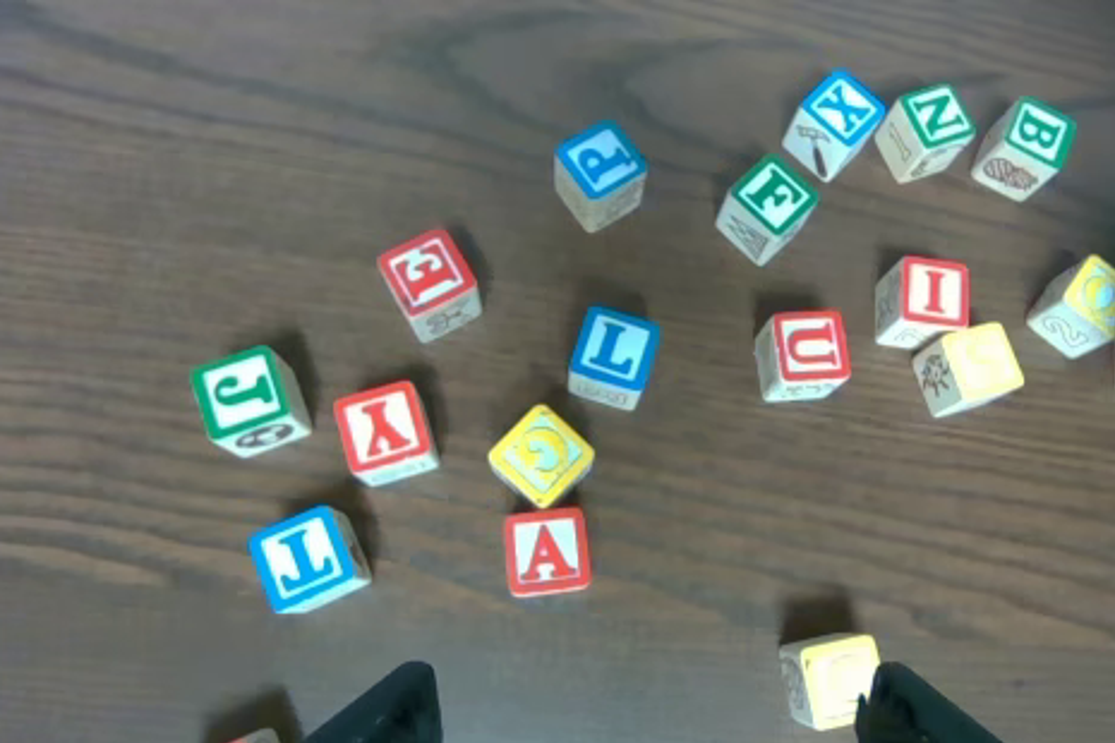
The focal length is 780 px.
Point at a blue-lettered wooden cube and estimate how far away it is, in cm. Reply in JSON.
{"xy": [600, 164], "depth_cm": 32.8}
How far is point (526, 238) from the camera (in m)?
0.35
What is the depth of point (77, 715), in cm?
28.5
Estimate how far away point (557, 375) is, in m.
0.34
